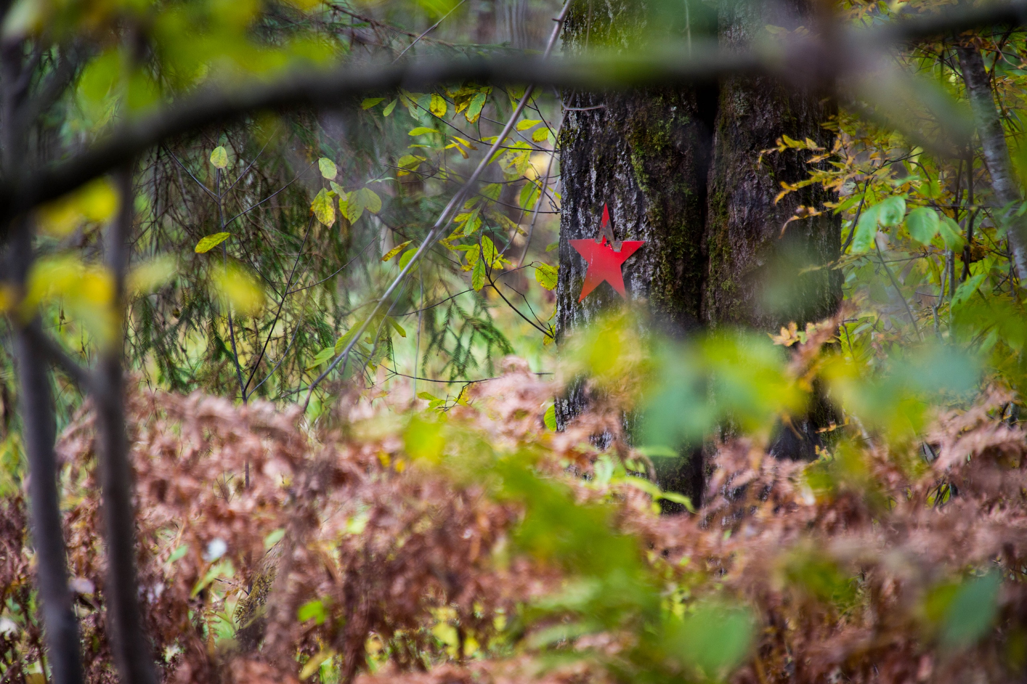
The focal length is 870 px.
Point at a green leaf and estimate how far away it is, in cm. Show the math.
Location: (972, 610)
Opposite edges: (949, 646), (995, 572)
Span in the image = √((995 - 949)² + (646 - 572)²) = 87 px
Real span ≈ 6.0 cm
Distance from the camera = focal length × real span / span in the image = 870 × 6.0 / 87 = 60.0 cm
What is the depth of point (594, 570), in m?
0.71
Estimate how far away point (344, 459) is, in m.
0.83
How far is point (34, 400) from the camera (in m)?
0.70
